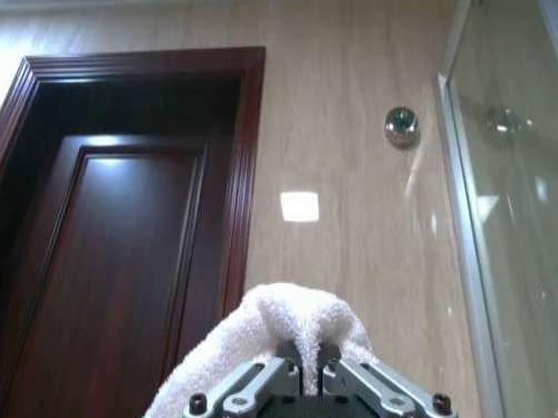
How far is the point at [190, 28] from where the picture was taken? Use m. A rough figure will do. Roughly 1.3 metres
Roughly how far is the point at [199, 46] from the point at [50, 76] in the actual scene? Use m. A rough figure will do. Roughly 0.5 metres
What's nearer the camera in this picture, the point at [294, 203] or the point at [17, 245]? The point at [294, 203]
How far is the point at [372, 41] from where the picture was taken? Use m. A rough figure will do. Roughly 1.1 metres
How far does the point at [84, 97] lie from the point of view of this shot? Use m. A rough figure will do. Roughly 1.2 metres
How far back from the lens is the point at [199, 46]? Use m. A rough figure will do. Roughly 1.2 metres
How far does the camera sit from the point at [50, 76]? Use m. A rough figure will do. Roughly 1.2 metres
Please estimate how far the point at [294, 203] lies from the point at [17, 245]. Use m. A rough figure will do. Roughly 0.8 metres
